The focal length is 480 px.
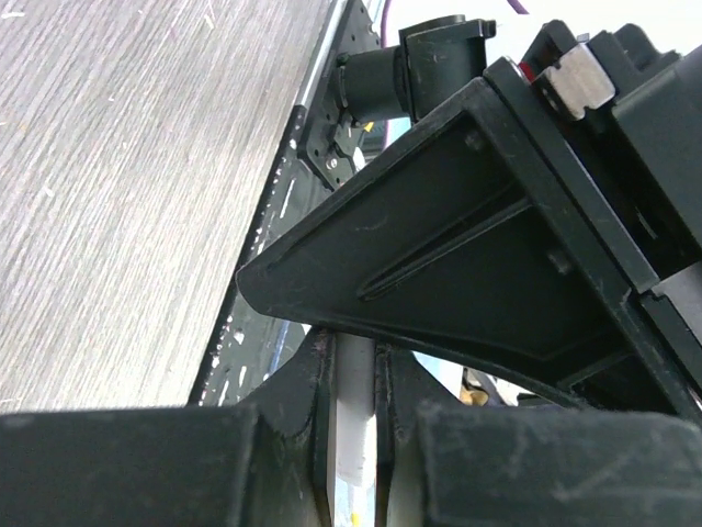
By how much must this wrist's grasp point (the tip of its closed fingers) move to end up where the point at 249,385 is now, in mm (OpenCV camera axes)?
(-74, 70, 194)

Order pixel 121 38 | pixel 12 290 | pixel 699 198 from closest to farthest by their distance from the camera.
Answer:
pixel 699 198, pixel 12 290, pixel 121 38

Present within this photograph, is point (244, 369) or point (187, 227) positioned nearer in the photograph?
point (187, 227)

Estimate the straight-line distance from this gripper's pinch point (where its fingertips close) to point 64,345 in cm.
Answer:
15.9

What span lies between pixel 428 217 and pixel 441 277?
1.4cm

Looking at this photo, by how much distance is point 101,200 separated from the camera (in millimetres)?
244

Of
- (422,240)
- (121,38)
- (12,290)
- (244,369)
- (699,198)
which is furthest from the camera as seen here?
(244,369)

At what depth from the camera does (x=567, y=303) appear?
3.98 inches

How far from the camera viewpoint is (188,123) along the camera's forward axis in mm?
293

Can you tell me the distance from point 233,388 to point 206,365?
3.1 cm

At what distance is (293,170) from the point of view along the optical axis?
392 millimetres

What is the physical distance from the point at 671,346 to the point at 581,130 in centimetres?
4.4

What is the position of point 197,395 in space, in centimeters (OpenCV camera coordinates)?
(-9.7, 8.4, 30.2)

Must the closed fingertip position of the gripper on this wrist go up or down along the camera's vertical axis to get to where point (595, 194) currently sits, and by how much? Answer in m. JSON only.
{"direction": "up", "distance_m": 0.031}

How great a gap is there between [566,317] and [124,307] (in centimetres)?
22.8

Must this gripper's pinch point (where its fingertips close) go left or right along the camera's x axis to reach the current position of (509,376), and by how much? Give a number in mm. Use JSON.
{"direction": "right", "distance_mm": 35}

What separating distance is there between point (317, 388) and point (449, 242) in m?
0.044

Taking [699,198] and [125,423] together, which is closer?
[125,423]

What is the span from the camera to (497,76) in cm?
8.3

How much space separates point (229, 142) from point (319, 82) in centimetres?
13.0

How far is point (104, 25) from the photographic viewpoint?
0.802ft

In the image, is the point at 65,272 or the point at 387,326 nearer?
the point at 387,326

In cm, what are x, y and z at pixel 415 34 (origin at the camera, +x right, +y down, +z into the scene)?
(5.1, -18.0, 37.1)

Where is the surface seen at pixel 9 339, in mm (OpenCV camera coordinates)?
(-148, 33, 207)

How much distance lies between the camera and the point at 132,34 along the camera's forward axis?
25.9 cm

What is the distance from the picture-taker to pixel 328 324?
12.1 centimetres

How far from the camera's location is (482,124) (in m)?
0.086
